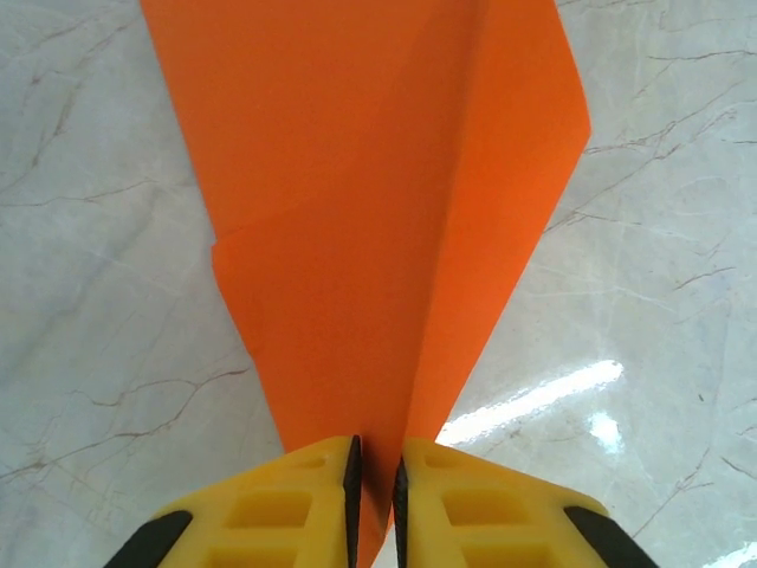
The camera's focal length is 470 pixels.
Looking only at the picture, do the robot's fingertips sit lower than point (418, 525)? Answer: No.
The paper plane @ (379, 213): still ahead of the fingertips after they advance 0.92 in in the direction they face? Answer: Yes.
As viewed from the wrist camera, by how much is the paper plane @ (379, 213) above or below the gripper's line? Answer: Up 1.5 in.
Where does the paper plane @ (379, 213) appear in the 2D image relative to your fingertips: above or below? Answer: Above.
